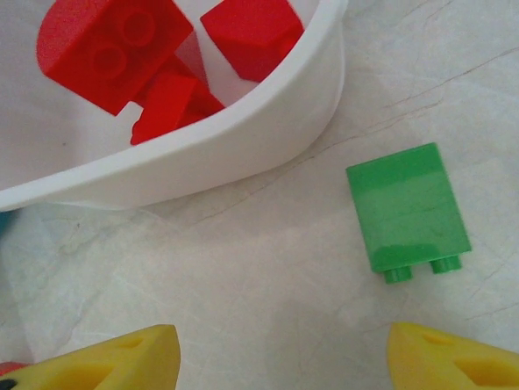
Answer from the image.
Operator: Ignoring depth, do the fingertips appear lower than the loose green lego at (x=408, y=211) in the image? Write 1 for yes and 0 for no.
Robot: 1.
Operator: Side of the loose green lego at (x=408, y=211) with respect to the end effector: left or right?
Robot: The loose green lego at (x=408, y=211) is positioned to the gripper's right.
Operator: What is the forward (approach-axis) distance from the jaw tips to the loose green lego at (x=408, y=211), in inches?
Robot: The gripper's remaining advance to be level with the loose green lego at (x=408, y=211) is 1.4in.
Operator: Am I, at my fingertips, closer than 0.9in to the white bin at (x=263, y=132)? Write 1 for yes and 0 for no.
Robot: 0
